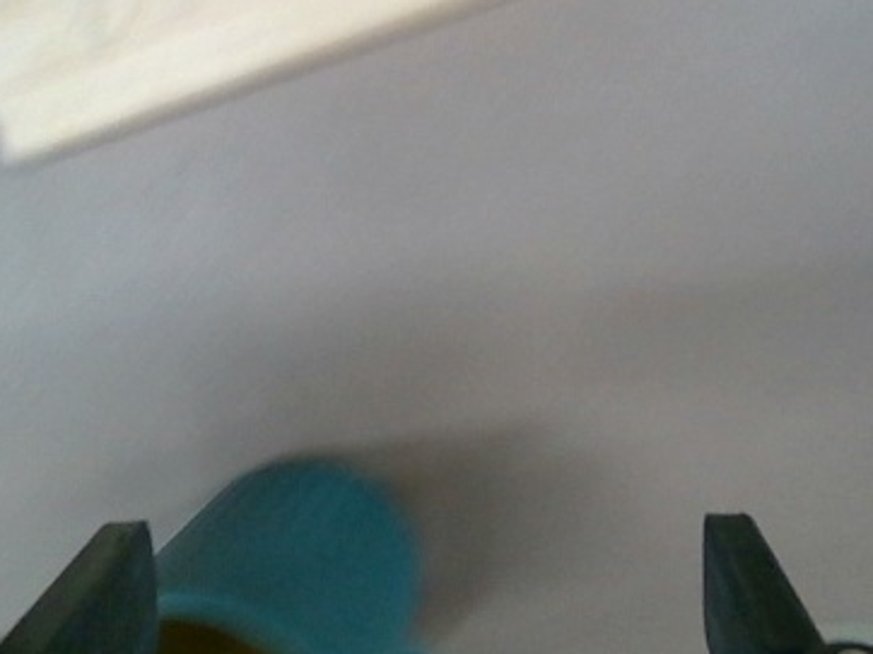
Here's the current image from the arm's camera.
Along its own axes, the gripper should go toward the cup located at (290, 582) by 4.2 cm to the left and 5.3 cm down.
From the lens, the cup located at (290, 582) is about 24.7 cm away.
